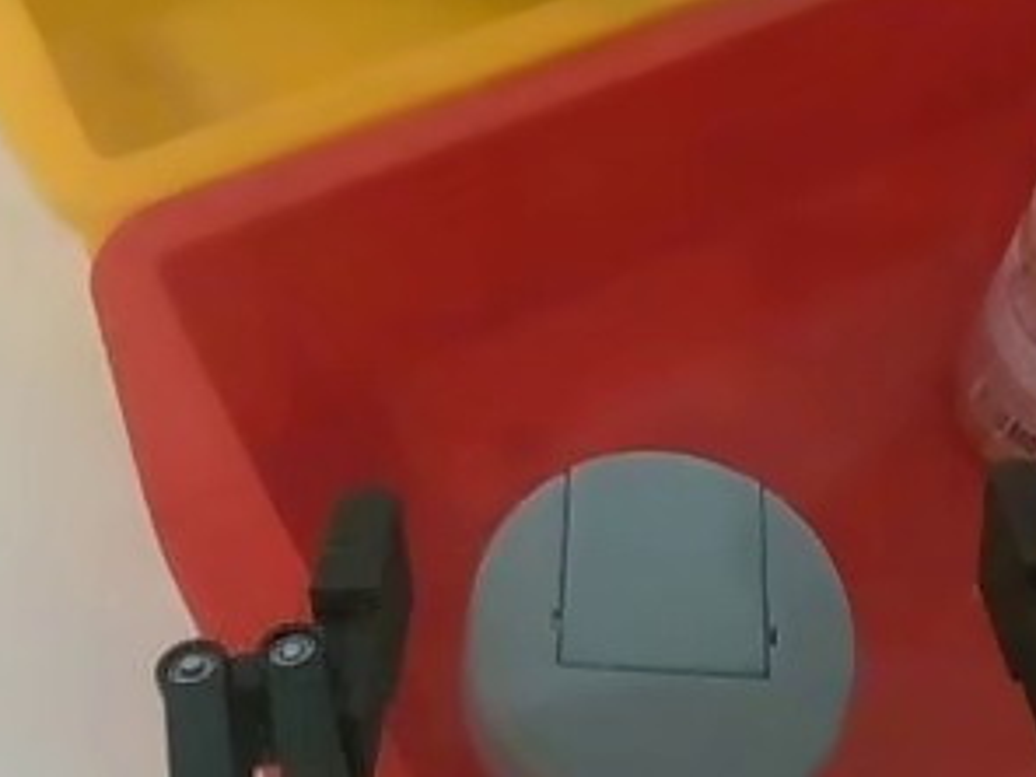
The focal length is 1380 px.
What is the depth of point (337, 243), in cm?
23.7
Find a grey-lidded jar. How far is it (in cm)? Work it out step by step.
Pixel: (663, 614)
Edges: (466, 647), (849, 611)
Span in pixels = √((849 - 466)² + (647 - 611)²) = 385 px
Actual span ≈ 4.9 cm
Distance from the camera = focal length · actual span / span in pixels = 1380 · 4.9 / 385 = 17.6 cm
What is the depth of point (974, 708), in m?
0.26
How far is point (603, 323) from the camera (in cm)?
29.6
